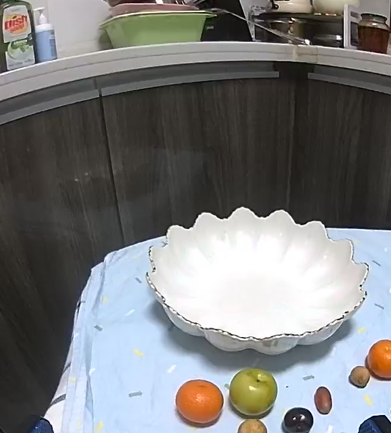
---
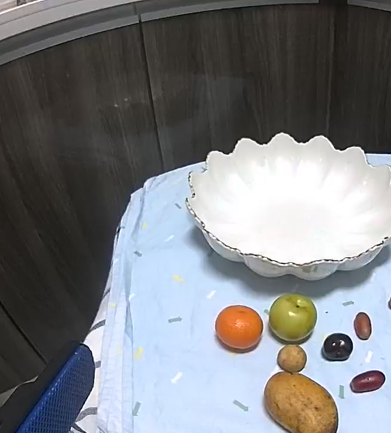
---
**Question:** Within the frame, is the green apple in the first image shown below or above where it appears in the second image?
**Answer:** Below.

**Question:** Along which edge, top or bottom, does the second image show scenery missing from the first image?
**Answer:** Bottom.

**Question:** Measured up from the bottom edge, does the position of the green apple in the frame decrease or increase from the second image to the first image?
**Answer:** Decrease.

